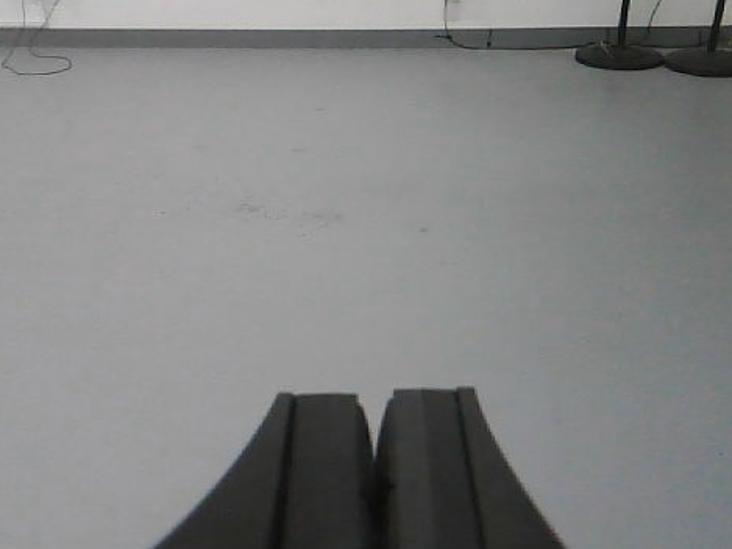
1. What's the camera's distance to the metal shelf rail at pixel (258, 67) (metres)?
I can't tell, because I don't see any metal shelf rail.
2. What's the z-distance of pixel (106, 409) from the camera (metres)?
around 1.49 metres
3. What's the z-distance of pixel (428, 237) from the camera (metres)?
around 2.08 metres
